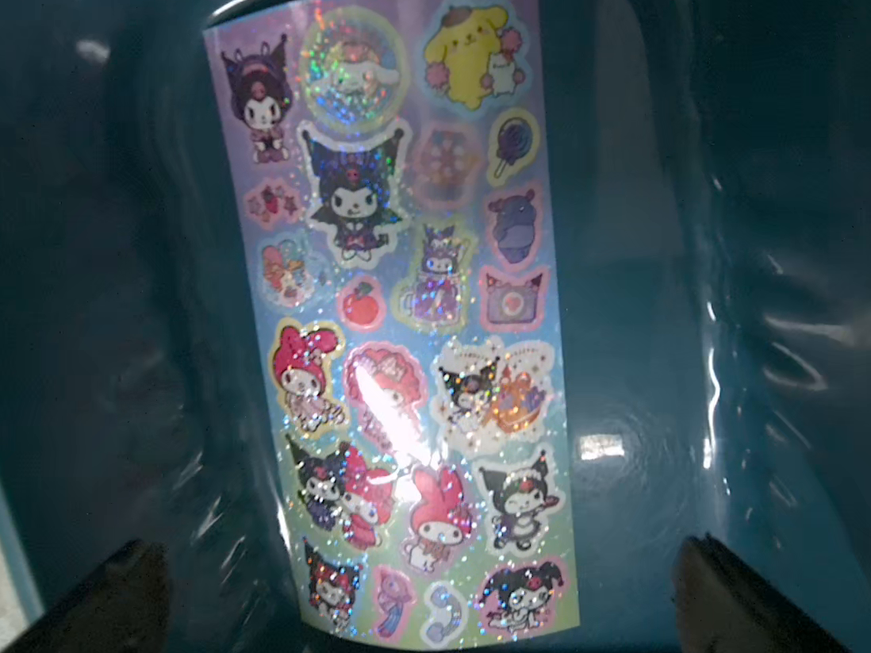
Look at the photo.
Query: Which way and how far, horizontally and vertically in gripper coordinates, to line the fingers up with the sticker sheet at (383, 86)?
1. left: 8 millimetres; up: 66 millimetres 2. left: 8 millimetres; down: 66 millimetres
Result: 1.
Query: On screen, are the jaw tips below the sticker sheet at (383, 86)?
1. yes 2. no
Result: 1.
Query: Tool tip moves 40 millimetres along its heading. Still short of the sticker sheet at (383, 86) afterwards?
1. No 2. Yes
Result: 2.
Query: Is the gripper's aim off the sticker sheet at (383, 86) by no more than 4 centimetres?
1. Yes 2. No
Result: 2.
